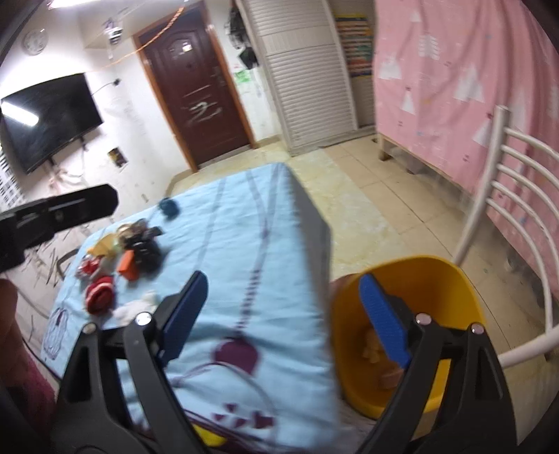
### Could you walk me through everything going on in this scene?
A black gripper reaches in over a table covered with a light blue cloth, where a cluster of small colorful items sits on the left. A round yellow container stands to the right of the table, near a white metal frame and a pink curtain. In the background there are a dark brown door, a white slatted panel and a screen mounted on the wall.

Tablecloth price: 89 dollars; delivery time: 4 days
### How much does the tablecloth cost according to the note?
89 dollars

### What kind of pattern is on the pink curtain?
It has pale tree-like shapes printed on it.

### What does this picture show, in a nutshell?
It shows a room with a tiled floor, where a black gripper is held near a cloth-covered table with assorted small items and a yellow container beside it.

### Give an estimate of the distance between point (216, 193) and the yellow bin located at (454, 290). Report lengths in centimeters. Round it. Digits only.
42

